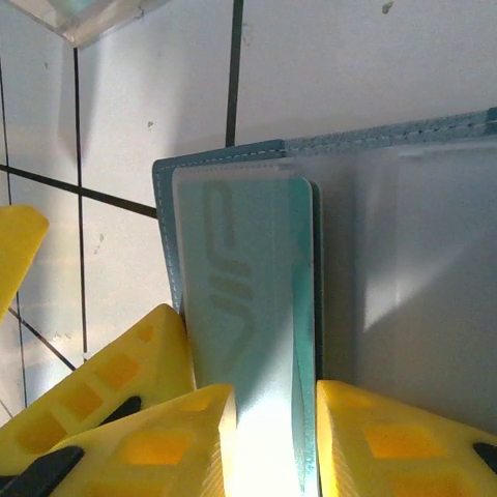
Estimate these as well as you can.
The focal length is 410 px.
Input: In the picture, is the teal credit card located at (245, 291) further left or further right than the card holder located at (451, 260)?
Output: left
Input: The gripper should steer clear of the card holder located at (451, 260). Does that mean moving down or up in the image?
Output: down
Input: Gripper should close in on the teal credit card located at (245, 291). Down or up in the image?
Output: up
